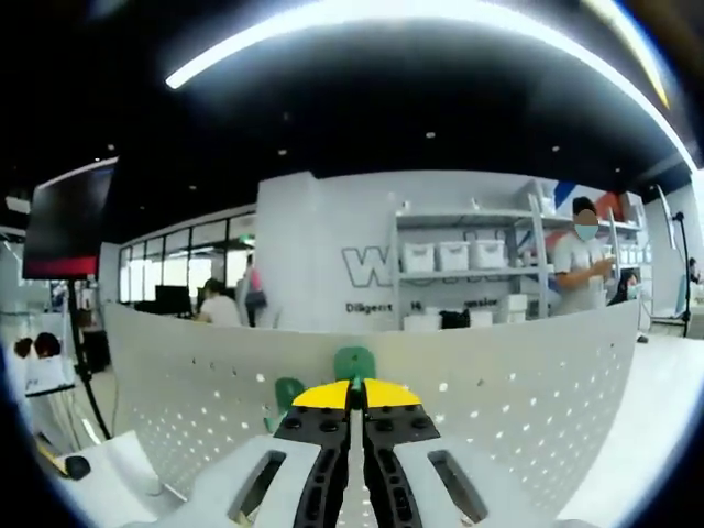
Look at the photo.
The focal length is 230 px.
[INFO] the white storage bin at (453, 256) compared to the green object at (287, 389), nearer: the green object
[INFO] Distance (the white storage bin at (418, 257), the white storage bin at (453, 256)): 32.3cm
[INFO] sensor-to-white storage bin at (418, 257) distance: 198.0cm
